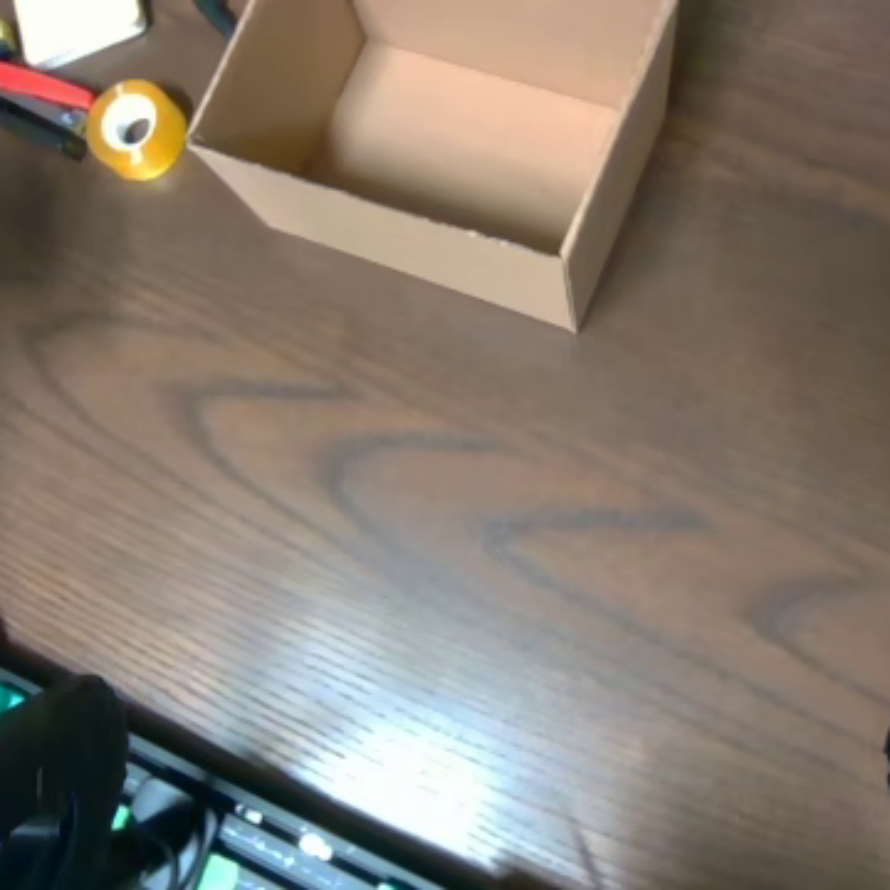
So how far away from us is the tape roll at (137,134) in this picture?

Around 19.2in.

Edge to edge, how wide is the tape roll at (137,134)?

2.3in or so.

